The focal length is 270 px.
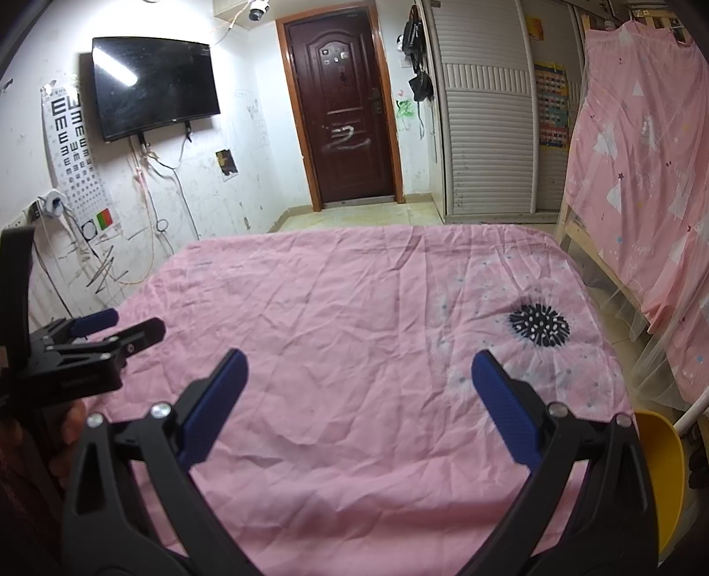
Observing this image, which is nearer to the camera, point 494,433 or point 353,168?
point 494,433

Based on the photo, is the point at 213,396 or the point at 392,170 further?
the point at 392,170

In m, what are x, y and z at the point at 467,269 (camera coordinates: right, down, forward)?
(0.107, -0.017, 0.246)

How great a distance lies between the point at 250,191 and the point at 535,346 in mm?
2224

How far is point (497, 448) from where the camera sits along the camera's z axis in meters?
0.11

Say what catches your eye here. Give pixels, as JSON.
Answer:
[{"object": "pink curtain", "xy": [643, 176]}, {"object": "yellow bin", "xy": [662, 470]}]

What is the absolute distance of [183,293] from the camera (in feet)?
0.98

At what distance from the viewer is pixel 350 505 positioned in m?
0.10

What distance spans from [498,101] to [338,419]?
2072mm

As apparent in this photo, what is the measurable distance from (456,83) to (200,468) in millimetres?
2059

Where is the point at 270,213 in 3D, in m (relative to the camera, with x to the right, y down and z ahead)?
(-0.763, -0.669, 2.351)

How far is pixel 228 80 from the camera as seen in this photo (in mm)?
1475

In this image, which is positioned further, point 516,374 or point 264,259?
point 264,259

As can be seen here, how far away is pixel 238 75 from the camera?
159.1cm

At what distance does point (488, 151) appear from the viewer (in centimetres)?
160.1

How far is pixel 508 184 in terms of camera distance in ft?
5.64

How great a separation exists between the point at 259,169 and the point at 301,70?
1.06m

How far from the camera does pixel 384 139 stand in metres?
2.27
